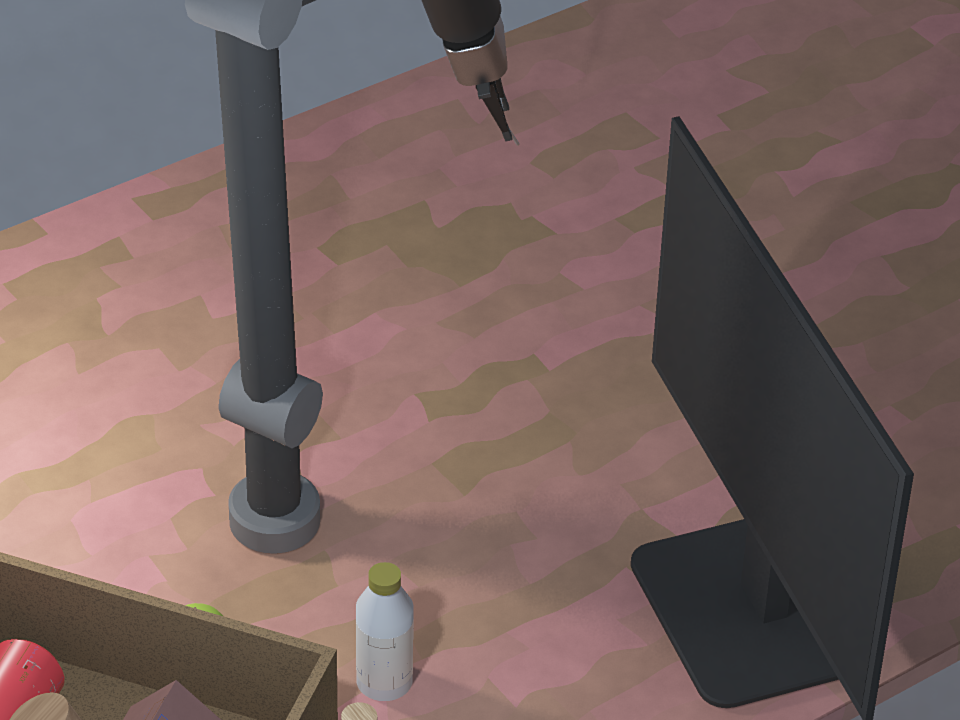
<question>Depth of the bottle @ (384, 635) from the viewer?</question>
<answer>Approximately 2.80m</answer>
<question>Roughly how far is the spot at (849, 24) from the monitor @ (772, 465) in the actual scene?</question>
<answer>Approximately 1.03m</answer>
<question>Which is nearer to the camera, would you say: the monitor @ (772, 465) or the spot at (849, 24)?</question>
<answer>The monitor @ (772, 465)</answer>
